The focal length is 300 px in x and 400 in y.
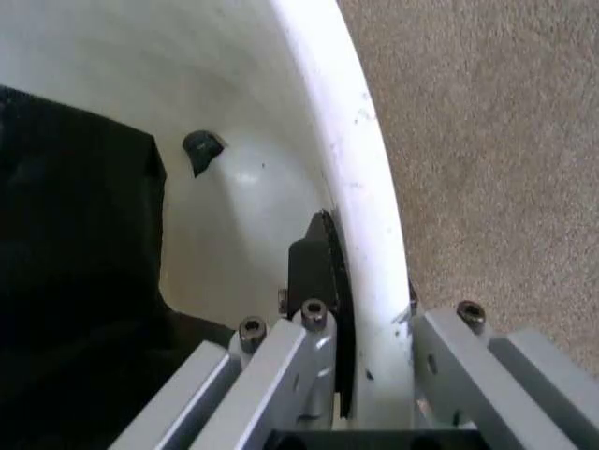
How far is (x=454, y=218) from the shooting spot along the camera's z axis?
28.5 cm

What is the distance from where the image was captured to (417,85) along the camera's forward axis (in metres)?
0.29

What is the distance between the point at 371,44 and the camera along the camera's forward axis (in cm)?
30.5

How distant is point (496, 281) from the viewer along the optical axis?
276 millimetres

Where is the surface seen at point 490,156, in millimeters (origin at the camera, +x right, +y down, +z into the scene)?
(182, -49, 279)

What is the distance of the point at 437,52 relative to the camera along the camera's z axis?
0.953ft

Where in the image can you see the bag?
(76, 233)

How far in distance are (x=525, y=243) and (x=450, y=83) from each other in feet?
0.42

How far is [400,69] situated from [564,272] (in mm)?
201

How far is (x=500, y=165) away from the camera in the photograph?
0.909 ft

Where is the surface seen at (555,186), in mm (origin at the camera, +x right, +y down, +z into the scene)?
(232, -27, 267)

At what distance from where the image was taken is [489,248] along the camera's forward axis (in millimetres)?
278

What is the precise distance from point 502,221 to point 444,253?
5.5 cm

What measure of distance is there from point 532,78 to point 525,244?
4.45 inches

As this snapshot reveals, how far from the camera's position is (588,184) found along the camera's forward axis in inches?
10.29
